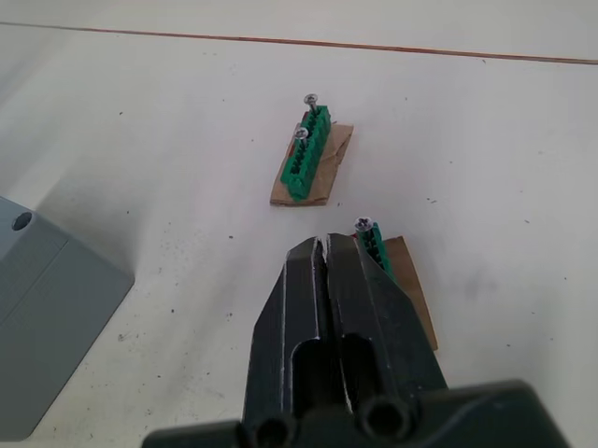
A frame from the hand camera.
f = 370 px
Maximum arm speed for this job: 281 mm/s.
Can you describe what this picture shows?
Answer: A black gripper is above a white surface with two green parts holding screws, each by a piece of brown cardboard, and a grey box-like object at the left.
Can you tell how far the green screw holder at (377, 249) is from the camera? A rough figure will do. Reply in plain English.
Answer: The camera is 131 millimeters from the green screw holder at (377, 249).
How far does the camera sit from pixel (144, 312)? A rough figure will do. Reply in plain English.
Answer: Roughly 152 millimeters.
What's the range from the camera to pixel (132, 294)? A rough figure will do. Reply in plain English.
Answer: 158 millimeters.
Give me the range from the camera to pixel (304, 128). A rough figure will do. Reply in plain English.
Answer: 162 millimeters from the camera.
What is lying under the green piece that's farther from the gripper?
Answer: A piece of brown cardboard.
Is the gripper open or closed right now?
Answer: The gripper looks closed or very nearly closed.
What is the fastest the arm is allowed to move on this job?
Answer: 281 mm/s.
